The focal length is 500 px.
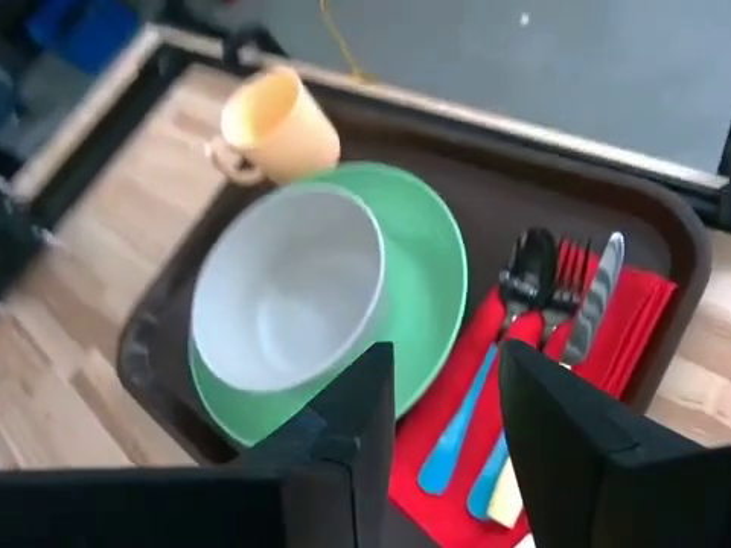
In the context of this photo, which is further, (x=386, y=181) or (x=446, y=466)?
(x=386, y=181)

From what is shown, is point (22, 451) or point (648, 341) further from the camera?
point (22, 451)

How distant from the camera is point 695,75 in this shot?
1.343m

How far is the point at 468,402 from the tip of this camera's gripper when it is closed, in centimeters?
26.2

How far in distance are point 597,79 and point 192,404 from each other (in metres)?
1.516

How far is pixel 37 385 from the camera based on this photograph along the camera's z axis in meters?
0.568

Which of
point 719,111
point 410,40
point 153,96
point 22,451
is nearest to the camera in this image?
point 22,451

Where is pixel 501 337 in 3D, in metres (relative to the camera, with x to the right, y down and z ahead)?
(0.102, 0.047, 0.363)

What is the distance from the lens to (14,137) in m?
2.523

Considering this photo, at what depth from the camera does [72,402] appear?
21.00 inches

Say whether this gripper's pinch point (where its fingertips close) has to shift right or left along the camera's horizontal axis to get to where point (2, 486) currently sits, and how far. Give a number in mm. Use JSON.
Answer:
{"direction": "left", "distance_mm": 43}

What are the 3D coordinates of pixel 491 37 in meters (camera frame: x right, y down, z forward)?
(0.451, -0.849, 1.740)

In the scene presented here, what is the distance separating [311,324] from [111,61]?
287.1 centimetres

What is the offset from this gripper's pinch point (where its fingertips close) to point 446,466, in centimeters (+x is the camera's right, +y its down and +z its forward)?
(3.9, 11.5, 23.1)

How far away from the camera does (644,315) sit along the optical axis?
32.4 centimetres

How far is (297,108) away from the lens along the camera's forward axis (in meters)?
0.458

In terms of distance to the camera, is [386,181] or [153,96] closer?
[386,181]

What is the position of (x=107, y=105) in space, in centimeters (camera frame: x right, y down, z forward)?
(-38.7, -25.3, 76.4)

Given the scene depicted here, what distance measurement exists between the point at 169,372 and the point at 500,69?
155.2cm

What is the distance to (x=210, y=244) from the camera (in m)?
0.555

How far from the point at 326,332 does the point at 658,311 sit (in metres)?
0.254

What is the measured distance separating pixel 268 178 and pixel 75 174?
36.7 centimetres

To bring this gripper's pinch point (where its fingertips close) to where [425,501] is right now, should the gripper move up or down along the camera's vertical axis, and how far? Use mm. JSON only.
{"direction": "down", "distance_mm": 137}

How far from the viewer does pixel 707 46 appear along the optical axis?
4.479ft

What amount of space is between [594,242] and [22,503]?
1.273 feet

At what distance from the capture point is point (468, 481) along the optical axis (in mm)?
330

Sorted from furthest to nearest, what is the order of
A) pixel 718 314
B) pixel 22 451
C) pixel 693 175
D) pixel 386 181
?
pixel 22 451, pixel 386 181, pixel 693 175, pixel 718 314
